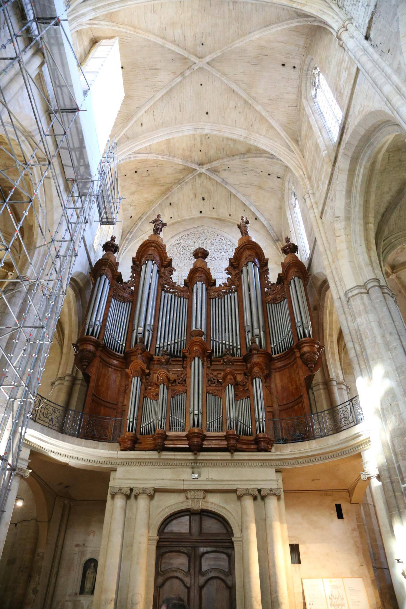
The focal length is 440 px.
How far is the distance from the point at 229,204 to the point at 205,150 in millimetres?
2433

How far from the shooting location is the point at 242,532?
27.5 ft

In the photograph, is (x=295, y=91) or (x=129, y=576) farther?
(x=295, y=91)

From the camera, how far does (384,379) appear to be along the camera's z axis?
25.3 ft

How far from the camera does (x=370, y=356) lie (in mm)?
8148

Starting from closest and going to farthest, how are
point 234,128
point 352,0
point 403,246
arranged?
point 352,0 → point 403,246 → point 234,128

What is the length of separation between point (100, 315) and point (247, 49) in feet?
30.4

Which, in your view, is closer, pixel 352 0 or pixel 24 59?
pixel 24 59

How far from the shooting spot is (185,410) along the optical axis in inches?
376

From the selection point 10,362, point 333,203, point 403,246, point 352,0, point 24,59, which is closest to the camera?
point 10,362

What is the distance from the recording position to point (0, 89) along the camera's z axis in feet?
18.7

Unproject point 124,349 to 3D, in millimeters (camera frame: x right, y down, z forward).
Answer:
(-2047, 1169, 11406)

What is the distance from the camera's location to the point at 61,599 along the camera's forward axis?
9297mm

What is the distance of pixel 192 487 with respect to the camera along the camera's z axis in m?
8.91

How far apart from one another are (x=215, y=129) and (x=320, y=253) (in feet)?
21.7

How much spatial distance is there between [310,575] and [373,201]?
334 inches

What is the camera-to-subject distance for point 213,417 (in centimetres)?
952

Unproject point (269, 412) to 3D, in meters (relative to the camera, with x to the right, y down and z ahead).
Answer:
(1.59, 2.56, 10.38)

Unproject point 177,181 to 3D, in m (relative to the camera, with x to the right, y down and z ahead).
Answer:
(-1.01, -4.91, 17.47)

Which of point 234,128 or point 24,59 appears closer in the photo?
point 24,59

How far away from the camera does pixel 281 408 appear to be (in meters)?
10.4

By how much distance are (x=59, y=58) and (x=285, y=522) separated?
976 cm

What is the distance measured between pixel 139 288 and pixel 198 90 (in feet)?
23.5
